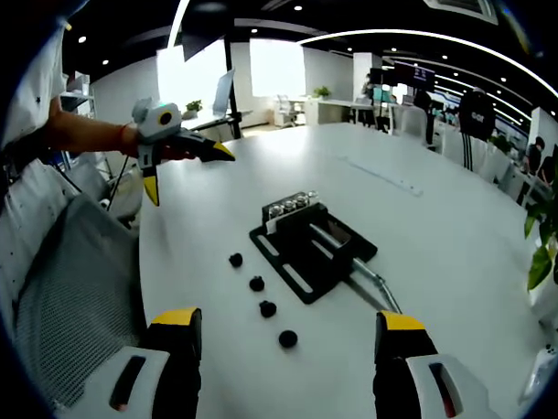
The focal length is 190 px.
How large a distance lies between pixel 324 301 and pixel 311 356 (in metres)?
0.069

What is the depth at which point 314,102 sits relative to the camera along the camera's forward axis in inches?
141.53

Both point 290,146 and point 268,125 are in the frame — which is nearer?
point 290,146

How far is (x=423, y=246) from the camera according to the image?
0.255 m

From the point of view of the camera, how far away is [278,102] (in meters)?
4.179

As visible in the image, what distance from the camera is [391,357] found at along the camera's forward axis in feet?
0.235

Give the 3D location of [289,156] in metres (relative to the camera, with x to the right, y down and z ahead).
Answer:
(0.033, -0.167, 0.599)

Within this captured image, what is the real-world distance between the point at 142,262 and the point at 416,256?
0.450m

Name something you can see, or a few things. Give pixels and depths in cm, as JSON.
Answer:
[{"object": "dark vise", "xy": [311, 249], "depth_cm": 26.0}]

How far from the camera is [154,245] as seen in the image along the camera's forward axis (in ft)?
0.976

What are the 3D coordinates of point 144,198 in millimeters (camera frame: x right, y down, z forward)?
(-379, -35, 450)

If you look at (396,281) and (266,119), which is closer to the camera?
(396,281)

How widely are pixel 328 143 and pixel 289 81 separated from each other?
4930 millimetres

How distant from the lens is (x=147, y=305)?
7.80 inches

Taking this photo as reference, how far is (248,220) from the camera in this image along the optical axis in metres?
0.339

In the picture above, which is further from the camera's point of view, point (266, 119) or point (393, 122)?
point (266, 119)

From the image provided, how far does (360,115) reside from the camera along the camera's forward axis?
145.76 inches

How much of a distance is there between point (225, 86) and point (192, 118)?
2.238 m
